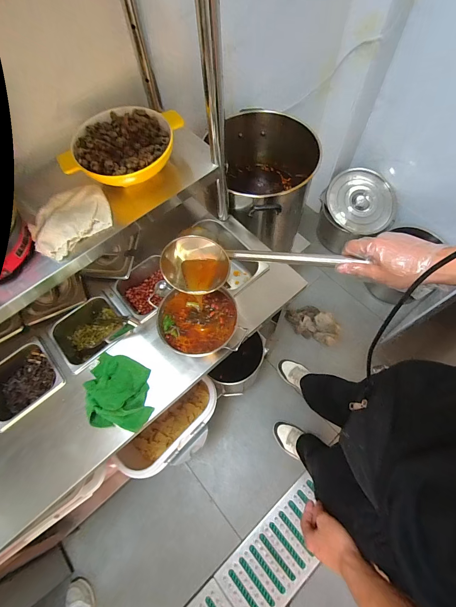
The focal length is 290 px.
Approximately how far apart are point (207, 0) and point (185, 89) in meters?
0.40

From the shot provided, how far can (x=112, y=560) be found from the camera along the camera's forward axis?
3.734 feet

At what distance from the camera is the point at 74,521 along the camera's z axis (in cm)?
112.8

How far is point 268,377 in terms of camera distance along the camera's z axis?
1394 mm

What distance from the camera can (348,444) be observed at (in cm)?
49.4

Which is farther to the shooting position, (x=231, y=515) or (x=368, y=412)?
(x=231, y=515)

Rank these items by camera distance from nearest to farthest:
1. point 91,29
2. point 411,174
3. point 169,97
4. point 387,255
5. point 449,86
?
point 387,255, point 91,29, point 169,97, point 449,86, point 411,174

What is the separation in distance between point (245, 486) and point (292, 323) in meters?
0.77

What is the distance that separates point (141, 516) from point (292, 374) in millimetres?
872

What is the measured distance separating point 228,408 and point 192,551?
0.56 metres

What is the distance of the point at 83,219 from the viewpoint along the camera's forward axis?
1.991ft

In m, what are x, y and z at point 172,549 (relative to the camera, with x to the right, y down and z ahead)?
(-0.223, 0.985, 1.164)

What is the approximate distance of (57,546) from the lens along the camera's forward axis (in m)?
1.11

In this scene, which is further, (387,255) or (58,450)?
(58,450)

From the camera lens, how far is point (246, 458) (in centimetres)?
128.5

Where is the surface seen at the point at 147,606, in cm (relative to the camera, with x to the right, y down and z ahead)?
(-30.1, 113.9, 109.1)

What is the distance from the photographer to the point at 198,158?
723mm

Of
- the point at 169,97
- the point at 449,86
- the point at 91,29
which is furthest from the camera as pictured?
the point at 449,86

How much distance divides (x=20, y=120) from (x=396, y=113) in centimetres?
139.7

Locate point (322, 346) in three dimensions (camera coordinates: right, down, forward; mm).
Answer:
(466, 213, 1432)

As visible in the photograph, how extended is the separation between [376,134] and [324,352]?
104.1 centimetres

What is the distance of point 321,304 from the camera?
4.935ft

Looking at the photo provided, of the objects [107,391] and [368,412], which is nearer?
[368,412]
